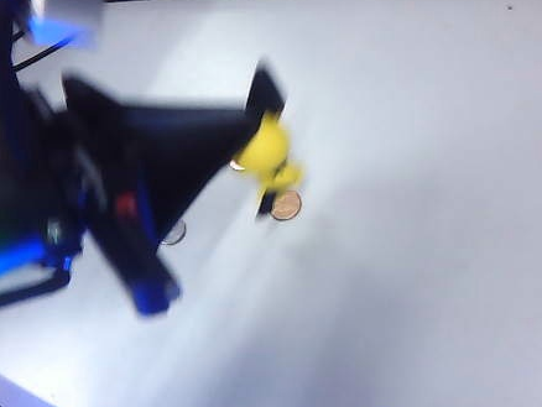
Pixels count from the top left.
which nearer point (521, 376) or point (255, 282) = point (521, 376)
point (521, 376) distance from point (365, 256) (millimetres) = 92
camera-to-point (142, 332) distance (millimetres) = 320
